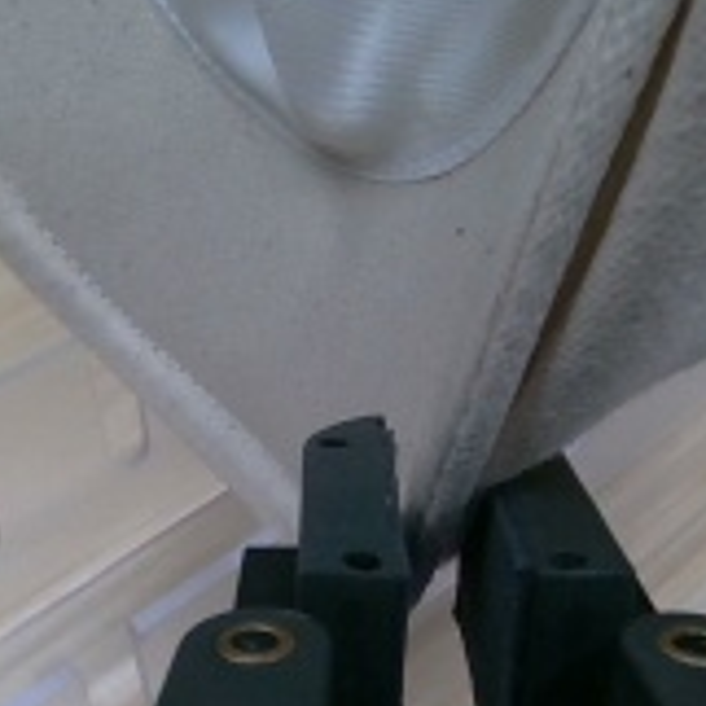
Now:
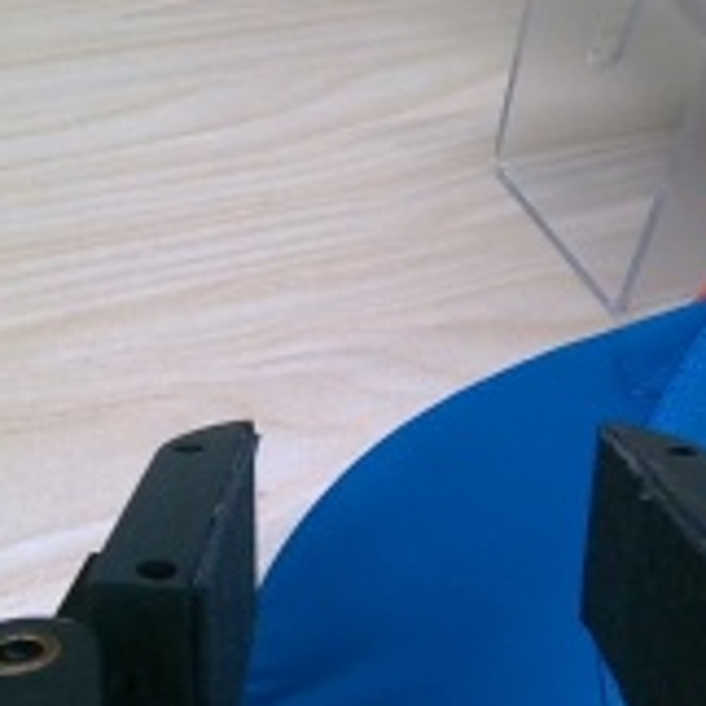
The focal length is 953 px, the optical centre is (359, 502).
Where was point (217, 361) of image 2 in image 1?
out of view
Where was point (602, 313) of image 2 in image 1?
out of view
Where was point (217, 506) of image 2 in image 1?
on the gripper
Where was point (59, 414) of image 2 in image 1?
out of view
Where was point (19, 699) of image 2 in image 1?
on the gripper
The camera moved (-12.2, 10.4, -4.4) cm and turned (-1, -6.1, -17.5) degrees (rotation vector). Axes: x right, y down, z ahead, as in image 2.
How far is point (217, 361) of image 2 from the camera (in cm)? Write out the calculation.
Match in image 1: out of view, so can't triangulate
Depth ≈ 21.7 cm
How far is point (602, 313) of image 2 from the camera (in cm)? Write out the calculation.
Match in image 1: out of view, so can't triangulate
Depth ≈ 23.7 cm
